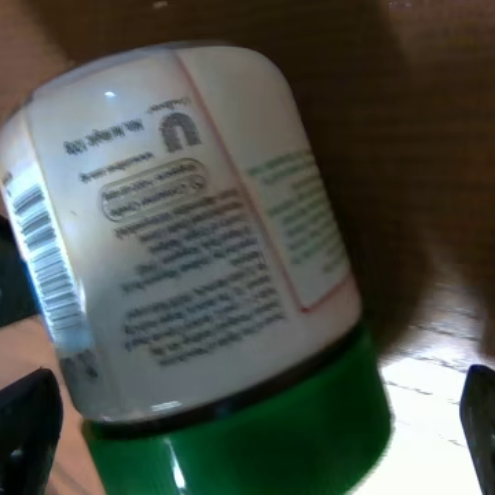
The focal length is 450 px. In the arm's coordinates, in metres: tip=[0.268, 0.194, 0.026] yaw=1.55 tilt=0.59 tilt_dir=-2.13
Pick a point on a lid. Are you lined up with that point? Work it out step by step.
Lid: at (299, 444)
Where the gripper would land: (252, 408)
Error right in the image ~ 0.017 m
Error up in the image ~ 0.004 m
Image right, in the arm's axes = (cos(yaw), sin(yaw)) = (cos(1.55), sin(1.55)) = (0.021, 1.000)
Image up, in the arm's axes = (-sin(yaw), cos(yaw)) = (-1.000, 0.021)
Move = error right * image right + error up * image up = 0.017 * (0.021, 1.000) + 0.004 * (-1.000, 0.021) = (-0.004, 0.017) m
Goal = tip + move = (0.268, 0.194) + (-0.004, 0.017) = (0.264, 0.211) m
Distance to move = sqrt((-0.004)**2 + 0.017**2) = 0.017 m
Lined up (within 0.02 m)? 0.017 < 0.02, so yes
